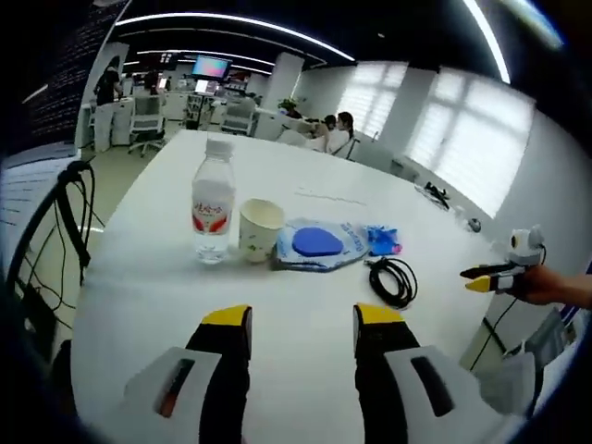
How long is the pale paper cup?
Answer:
Roughly 0.097 m.
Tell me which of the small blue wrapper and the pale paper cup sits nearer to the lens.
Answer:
Going with the pale paper cup.
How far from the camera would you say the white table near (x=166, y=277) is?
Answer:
Close to 0.216 m.
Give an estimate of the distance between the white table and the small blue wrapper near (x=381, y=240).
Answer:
Estimated: 0.471 m.
